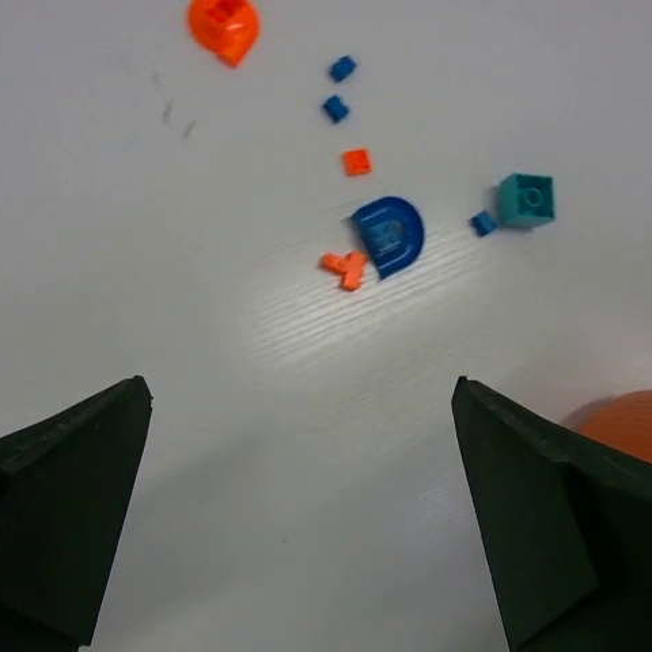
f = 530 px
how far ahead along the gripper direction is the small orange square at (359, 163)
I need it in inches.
9.1 inches from the fingertips.

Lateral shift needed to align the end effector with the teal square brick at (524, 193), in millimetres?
It's 147 millimetres to the right.

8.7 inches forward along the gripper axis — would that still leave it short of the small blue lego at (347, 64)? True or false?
true

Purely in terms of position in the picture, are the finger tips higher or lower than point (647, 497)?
The finger tips are higher in the picture.

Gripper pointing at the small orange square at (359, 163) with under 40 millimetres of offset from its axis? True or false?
false

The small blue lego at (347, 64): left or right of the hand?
That's right.

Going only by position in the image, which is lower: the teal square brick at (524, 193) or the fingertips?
The fingertips are lower in the image.

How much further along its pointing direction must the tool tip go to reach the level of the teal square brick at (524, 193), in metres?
Something like 0.221 metres.

